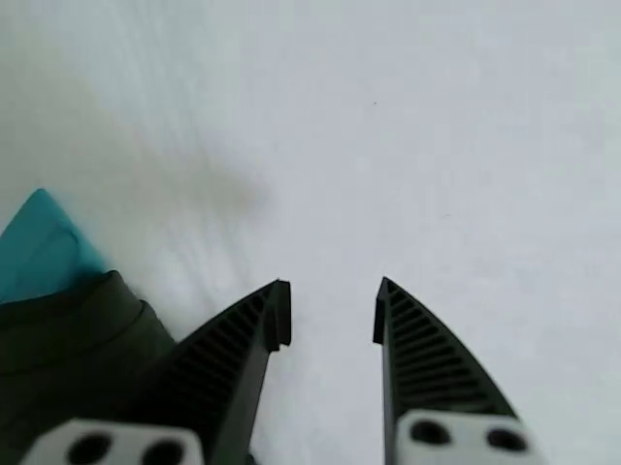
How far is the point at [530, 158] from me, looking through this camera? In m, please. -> Depth: 0.157 m.
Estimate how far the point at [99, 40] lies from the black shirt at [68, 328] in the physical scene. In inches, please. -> They're about 3.9 in apart.
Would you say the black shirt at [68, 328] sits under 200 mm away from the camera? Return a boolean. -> true
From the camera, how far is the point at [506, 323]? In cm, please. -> About 17.9 cm from the camera.
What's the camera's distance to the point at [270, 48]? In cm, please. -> Roughly 14.8 cm from the viewpoint.
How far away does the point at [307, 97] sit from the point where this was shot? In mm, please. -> 152 mm or so.
